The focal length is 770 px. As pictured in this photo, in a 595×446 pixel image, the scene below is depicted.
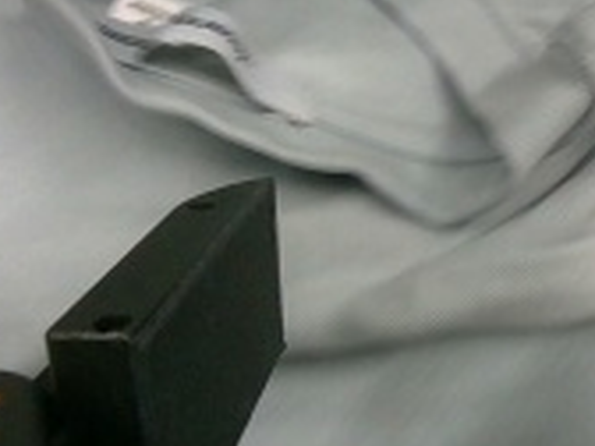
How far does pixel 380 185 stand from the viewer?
0.144m

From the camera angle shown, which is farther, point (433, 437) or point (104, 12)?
point (104, 12)

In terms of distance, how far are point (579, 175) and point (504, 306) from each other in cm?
3.1

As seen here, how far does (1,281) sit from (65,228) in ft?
0.054

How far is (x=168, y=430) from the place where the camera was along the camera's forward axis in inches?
2.77

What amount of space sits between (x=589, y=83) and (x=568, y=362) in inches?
2.26

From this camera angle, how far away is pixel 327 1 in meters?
0.165

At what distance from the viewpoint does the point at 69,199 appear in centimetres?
14.1

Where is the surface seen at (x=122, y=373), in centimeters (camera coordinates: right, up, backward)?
(-1.4, -1.2, -6.7)

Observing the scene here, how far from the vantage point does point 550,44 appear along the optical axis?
0.514 ft

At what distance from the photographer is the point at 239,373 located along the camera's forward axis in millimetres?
85

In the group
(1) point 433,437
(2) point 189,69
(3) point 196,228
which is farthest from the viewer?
(2) point 189,69

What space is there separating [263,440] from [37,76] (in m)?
0.084

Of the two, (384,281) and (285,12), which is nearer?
(384,281)

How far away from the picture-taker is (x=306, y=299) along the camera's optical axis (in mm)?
137

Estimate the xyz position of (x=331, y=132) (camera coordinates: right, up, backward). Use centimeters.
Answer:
(0.7, 1.7, -14.5)

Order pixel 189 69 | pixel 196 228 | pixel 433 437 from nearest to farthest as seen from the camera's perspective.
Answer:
pixel 196 228 → pixel 433 437 → pixel 189 69

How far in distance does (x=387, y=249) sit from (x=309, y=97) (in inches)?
1.34

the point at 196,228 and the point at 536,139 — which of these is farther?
the point at 536,139

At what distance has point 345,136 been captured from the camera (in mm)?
145

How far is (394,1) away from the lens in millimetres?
162

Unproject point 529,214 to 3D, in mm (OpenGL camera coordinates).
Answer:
(44, 1, -140)

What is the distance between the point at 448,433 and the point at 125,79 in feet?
0.263
